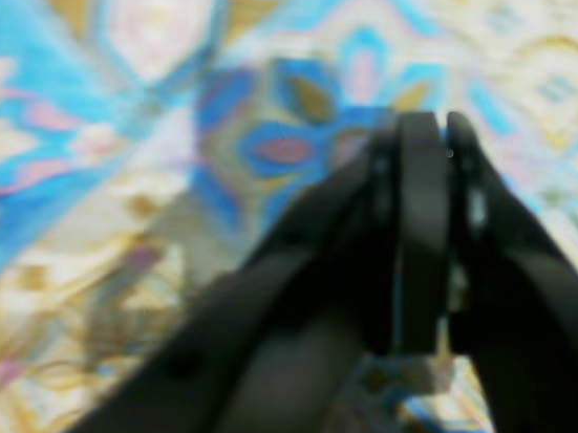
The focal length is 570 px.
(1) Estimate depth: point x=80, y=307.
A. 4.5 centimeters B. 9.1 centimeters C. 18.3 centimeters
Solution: C
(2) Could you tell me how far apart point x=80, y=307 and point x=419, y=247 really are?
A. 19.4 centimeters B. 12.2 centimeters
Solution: B
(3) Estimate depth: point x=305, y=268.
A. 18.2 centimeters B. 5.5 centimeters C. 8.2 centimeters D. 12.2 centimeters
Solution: C
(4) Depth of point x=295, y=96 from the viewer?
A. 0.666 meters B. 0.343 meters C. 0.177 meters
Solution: C
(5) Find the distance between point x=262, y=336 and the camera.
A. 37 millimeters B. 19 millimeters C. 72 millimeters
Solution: C
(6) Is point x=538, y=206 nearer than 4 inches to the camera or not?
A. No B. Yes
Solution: A
